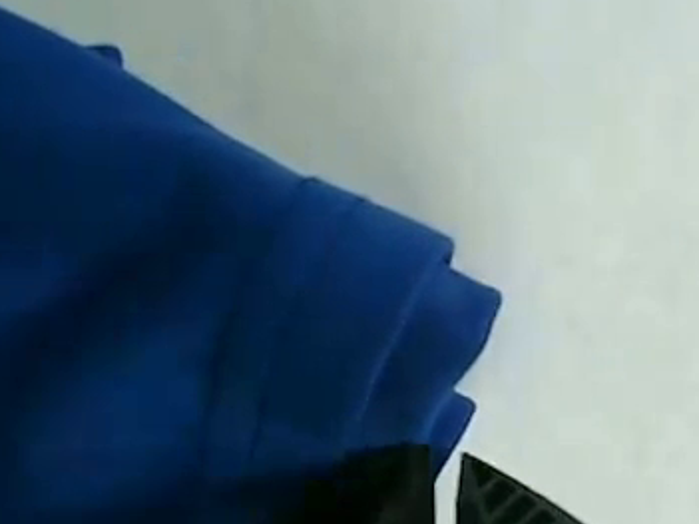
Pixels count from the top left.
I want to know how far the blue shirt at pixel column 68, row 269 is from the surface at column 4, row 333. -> 1.2 centimeters
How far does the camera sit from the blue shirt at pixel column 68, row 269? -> 12.5 centimeters
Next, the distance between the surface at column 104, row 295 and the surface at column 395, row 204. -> 4.4 centimeters
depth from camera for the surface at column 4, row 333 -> 12.6 centimeters
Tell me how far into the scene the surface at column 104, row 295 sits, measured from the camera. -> 12.5 centimeters
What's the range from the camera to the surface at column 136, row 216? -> 12.3 centimeters
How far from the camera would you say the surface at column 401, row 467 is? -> 12.1 centimeters
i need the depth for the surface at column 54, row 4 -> 14.0 centimeters
